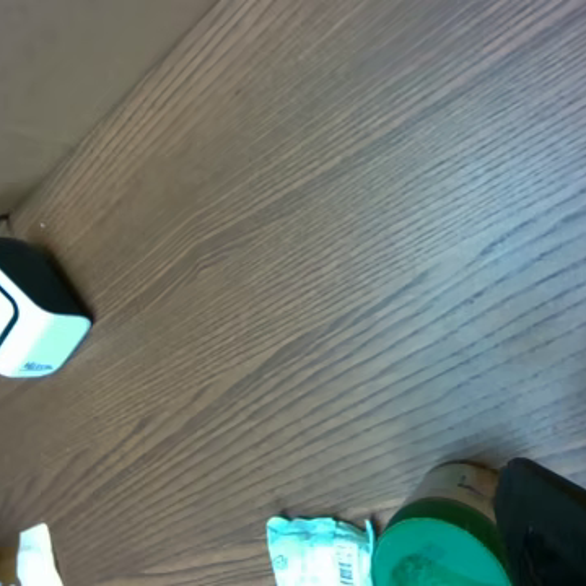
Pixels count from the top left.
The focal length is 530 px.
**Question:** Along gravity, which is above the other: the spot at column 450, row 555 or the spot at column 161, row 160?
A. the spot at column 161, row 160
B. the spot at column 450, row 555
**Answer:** B

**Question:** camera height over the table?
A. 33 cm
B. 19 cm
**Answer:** A

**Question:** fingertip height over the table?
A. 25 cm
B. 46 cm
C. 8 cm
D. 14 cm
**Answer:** A

